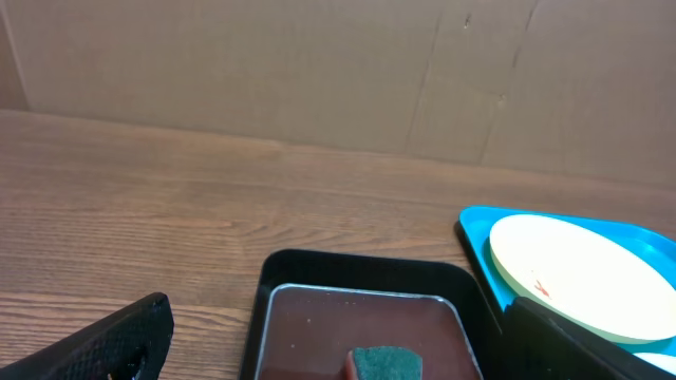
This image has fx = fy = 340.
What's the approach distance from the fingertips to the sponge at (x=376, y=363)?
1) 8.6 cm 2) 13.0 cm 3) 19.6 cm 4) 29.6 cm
1
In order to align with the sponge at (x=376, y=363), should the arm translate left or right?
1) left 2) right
2
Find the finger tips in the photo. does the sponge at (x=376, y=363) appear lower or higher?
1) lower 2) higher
1
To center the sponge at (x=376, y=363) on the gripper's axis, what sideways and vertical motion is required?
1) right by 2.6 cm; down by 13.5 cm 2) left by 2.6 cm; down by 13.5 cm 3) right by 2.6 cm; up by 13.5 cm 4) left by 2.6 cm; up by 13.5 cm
1
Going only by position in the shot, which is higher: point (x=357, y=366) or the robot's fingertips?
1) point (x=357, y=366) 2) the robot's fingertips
2
